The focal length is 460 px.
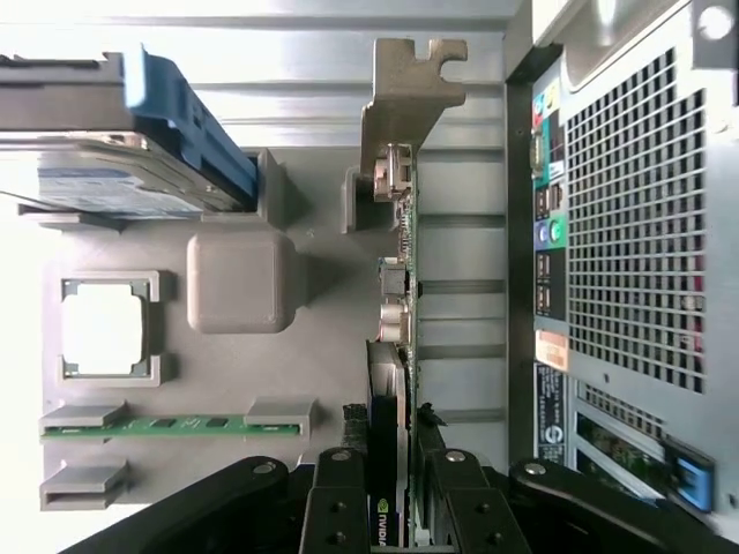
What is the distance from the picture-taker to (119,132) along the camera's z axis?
116 mm

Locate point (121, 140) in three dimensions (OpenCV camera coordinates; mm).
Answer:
(-65, -38, 119)

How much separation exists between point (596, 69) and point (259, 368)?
0.746 feet

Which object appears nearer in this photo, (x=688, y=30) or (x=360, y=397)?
(x=688, y=30)

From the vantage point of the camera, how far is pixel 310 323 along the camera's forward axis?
268mm

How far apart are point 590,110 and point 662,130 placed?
5.4 centimetres

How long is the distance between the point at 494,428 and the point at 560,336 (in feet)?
0.266

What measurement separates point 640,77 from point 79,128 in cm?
18.2

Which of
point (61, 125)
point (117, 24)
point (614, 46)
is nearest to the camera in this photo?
point (61, 125)

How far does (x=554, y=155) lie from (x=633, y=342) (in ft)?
0.351

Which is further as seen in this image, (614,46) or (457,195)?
(457,195)

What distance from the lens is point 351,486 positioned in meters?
0.091

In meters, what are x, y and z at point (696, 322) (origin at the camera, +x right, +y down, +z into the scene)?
(0.100, 0.012, 0.137)

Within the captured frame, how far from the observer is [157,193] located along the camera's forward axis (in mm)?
183

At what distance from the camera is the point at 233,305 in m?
0.127

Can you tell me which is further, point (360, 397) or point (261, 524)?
point (360, 397)

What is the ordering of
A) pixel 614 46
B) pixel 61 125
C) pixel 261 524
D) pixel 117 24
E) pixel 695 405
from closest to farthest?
pixel 261 524 < pixel 61 125 < pixel 695 405 < pixel 614 46 < pixel 117 24

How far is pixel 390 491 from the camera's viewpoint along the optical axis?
13.0 centimetres

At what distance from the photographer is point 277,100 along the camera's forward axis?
27.2 centimetres

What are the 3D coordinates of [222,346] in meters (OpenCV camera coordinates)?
(-0.085, 0.038, 0.265)

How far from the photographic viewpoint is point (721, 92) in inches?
5.00

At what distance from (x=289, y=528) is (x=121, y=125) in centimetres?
10.5

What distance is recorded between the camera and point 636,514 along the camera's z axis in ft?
0.274
